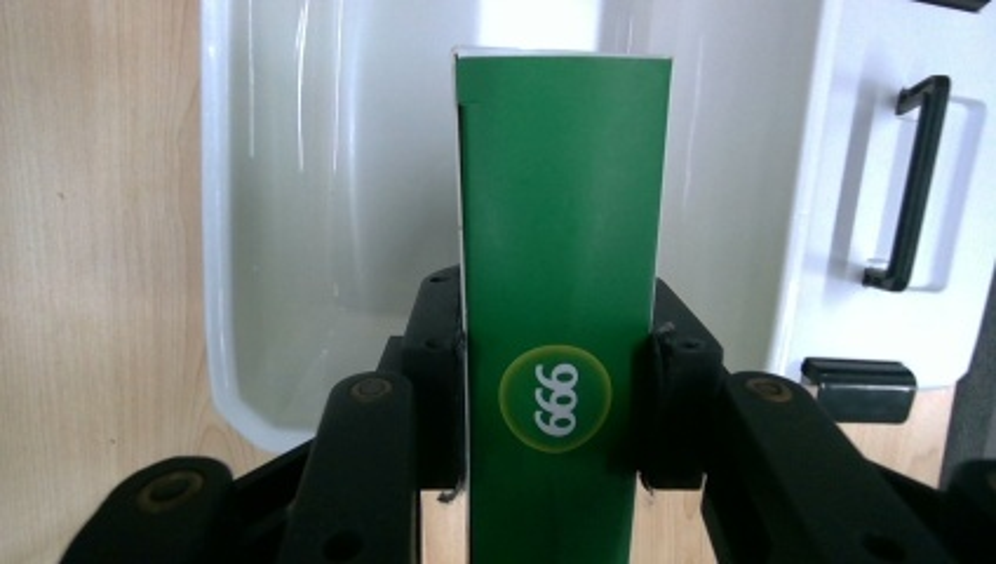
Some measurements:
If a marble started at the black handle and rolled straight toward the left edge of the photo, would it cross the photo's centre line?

Yes

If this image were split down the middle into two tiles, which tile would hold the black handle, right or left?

Right

